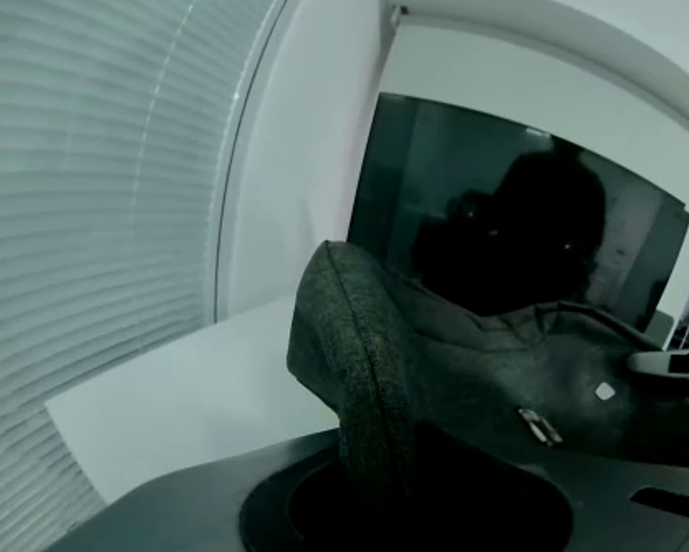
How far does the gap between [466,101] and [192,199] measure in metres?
0.758

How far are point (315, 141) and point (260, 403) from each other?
23.65 inches

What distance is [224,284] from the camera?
50.9 cm

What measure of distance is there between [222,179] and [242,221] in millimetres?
91

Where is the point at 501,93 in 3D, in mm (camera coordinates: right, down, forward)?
(440, -568, 578)

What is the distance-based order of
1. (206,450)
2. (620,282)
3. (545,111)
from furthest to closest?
(545,111) > (620,282) > (206,450)

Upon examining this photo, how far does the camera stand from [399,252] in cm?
43.2

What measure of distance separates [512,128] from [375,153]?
0.751 ft

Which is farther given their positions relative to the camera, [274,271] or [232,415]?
[274,271]

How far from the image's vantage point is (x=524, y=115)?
1.848 ft

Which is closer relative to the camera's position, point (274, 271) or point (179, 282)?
point (179, 282)

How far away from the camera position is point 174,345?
39.5cm

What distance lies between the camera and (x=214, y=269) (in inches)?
19.10

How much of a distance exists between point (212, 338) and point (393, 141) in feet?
1.527

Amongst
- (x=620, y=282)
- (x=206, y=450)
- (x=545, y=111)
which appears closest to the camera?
(x=206, y=450)

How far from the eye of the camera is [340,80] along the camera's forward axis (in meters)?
0.610

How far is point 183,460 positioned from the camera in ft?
0.697

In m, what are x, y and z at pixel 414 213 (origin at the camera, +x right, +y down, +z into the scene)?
(0.116, -0.108, 0.406)

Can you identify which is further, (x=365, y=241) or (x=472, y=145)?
(x=365, y=241)

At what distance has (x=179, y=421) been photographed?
0.848ft

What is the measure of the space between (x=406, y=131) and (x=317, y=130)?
31.4cm

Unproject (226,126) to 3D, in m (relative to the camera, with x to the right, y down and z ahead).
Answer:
(-0.220, -0.269, 0.416)

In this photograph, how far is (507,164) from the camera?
1.075 ft
